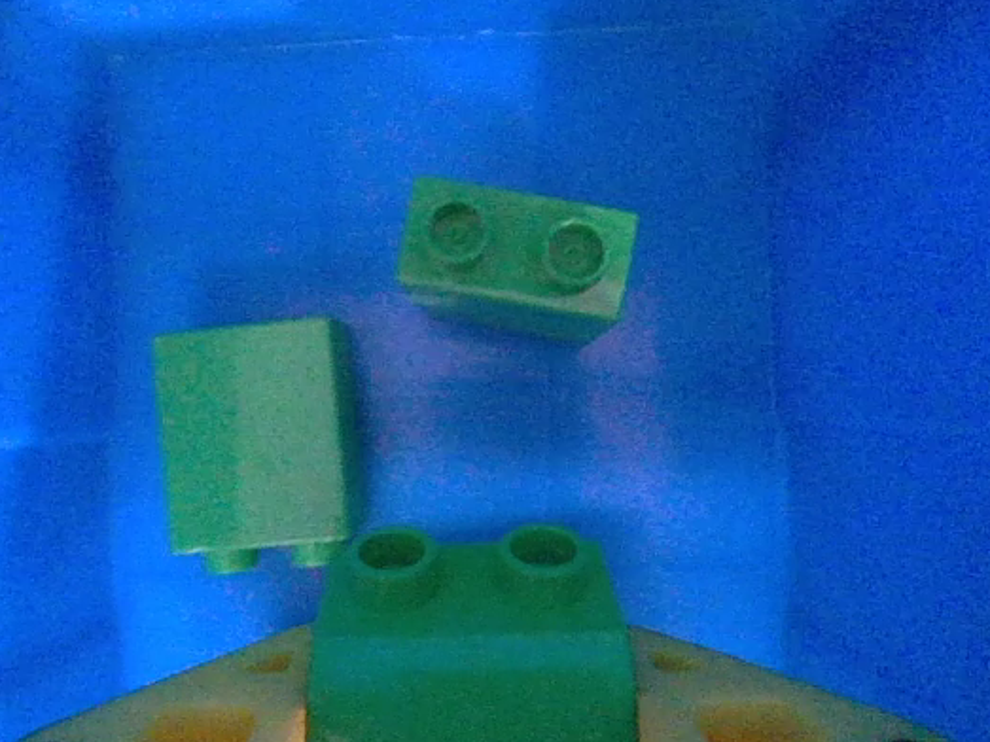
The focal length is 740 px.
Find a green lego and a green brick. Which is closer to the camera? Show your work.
Green lego: pixel (493, 258), depth ~ 10.2 cm
Green brick: pixel (472, 680), depth ~ 7.1 cm
Compare the depths: 7.1 < 10.2
Answer: green brick
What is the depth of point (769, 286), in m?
0.135
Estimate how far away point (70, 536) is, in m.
0.130
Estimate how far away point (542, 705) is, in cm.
7.1
